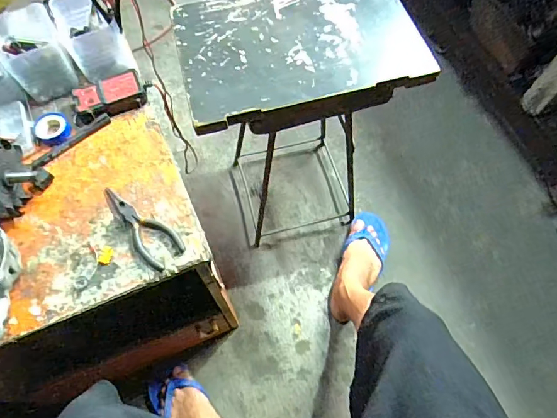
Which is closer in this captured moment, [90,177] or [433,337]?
[433,337]

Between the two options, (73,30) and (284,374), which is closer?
(73,30)

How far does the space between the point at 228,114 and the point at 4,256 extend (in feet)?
1.150

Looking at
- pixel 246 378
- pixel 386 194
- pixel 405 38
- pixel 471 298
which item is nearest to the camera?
pixel 405 38

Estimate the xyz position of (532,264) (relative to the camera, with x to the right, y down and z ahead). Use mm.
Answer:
(649, 141, 1109)

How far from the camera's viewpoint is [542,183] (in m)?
1.208

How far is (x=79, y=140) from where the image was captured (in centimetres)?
65.8

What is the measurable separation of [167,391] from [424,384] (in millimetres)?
650

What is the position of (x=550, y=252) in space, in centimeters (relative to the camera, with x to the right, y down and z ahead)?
(70.7, 11.2, 113.1)

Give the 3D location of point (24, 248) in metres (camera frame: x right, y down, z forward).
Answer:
(-0.350, 0.055, 0.575)

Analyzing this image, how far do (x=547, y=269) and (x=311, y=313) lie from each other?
0.618 metres

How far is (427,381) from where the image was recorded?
18.03 inches

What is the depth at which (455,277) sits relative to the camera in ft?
3.581

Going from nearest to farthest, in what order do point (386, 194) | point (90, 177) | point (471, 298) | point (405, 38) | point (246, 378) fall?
point (90, 177) → point (405, 38) → point (246, 378) → point (471, 298) → point (386, 194)

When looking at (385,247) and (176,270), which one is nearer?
(176,270)

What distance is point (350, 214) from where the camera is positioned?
109.9 cm

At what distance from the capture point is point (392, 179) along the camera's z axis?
47.75 inches

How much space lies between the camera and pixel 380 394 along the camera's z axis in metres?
0.466

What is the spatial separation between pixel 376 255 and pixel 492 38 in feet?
2.470

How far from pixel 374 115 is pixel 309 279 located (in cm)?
53.2

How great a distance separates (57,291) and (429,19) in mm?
1453

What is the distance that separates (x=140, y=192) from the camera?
61.3cm

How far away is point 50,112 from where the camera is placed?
66.6 centimetres
